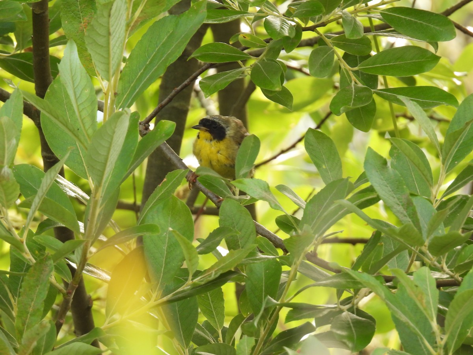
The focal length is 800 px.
| closest between the leaf stem at pixel (384, 82) and the surface at (30, 291) | The surface at (30, 291) |
| the surface at (156, 34) camera distance | 43.7 cm |
| depth reading for the surface at (410, 212) | 44.5 cm |
| the surface at (396, 298) distance to camera | 41.4 cm |
